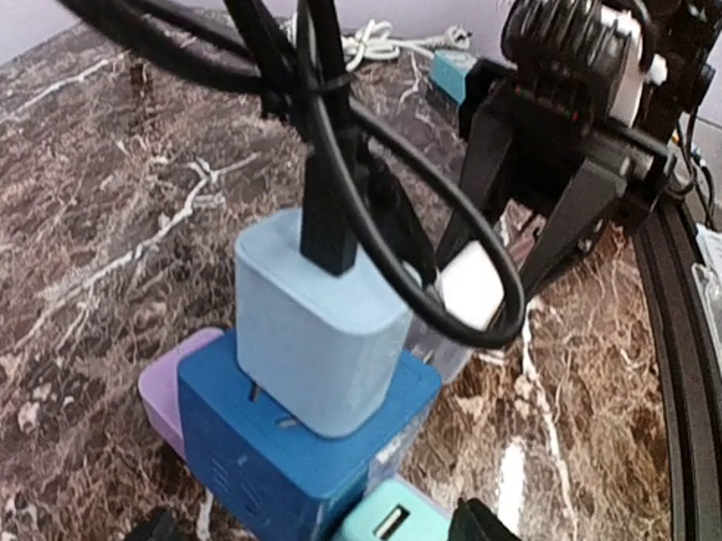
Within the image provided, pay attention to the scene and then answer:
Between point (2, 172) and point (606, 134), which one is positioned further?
point (2, 172)

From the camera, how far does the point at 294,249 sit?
0.372ft

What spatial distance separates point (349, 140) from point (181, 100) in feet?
1.315

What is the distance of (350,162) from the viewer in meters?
0.093

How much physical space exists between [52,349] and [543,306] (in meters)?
0.291

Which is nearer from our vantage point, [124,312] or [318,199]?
[318,199]

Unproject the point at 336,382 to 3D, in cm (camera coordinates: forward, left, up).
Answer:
(11.1, 0.5, -2.5)

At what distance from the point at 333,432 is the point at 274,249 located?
49 mm

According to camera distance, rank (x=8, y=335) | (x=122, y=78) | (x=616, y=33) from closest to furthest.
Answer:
(x=616, y=33) < (x=8, y=335) < (x=122, y=78)

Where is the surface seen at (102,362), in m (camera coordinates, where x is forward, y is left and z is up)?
(0.232, 0.132, -0.048)

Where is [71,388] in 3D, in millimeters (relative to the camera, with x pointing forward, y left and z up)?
(218, 143, -60)

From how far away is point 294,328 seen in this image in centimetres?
10.9

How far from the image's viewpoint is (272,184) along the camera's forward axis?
356 millimetres

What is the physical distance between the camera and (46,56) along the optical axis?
49.1 cm

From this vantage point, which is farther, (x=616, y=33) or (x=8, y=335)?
(x=8, y=335)

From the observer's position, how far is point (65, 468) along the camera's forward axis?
0.189 m

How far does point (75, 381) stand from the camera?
221mm

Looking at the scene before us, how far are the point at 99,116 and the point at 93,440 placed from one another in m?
0.313

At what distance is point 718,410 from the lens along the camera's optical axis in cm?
26.6

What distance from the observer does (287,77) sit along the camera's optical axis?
0.082 meters

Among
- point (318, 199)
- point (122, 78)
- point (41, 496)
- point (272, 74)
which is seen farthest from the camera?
point (122, 78)

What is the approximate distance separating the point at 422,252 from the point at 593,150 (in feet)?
0.360

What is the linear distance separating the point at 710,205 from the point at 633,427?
0.327 metres
